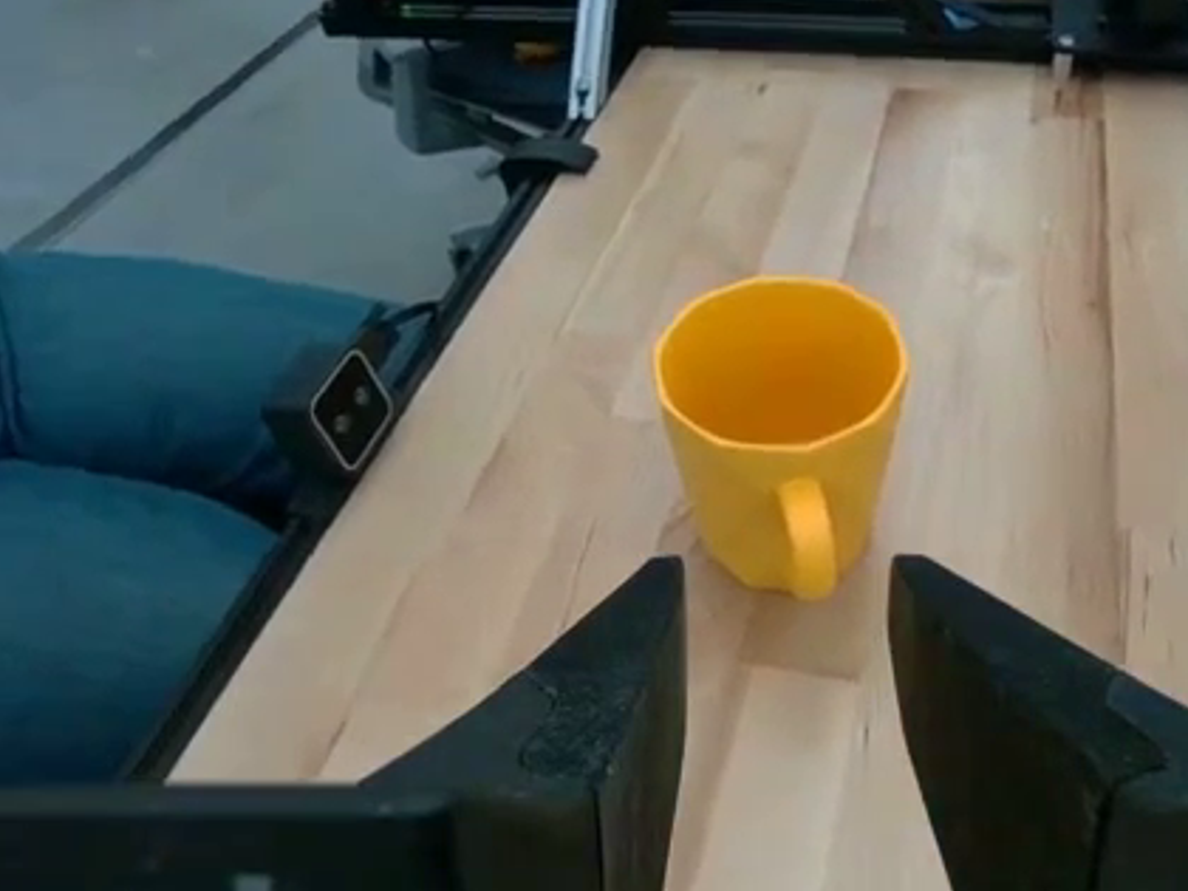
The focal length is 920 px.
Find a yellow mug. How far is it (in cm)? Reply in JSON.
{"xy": [779, 352], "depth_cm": 36.3}
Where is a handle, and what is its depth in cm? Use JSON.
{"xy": [804, 499], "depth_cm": 29.9}
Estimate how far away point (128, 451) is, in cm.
56.0
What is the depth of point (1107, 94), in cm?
60.8
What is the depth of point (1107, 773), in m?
0.06
